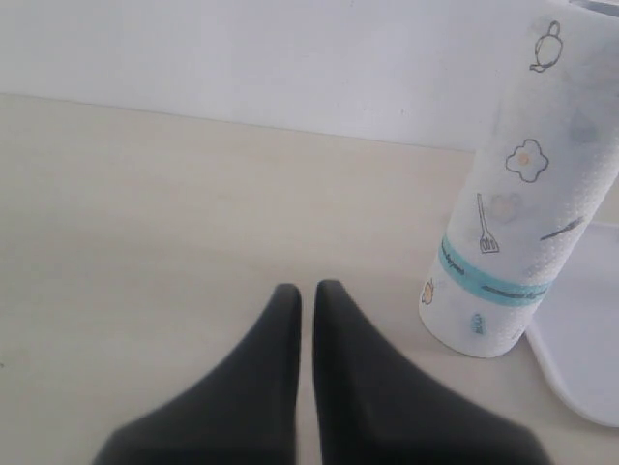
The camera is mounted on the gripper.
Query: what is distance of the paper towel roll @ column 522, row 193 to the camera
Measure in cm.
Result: 28.5 cm
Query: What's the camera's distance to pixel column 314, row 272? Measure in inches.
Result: 16.4 in
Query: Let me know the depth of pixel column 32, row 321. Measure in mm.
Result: 335 mm
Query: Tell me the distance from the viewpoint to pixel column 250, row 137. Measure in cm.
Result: 64.5 cm
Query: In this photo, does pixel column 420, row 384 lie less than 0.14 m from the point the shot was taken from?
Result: yes
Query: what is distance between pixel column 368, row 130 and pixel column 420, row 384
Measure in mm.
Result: 625 mm
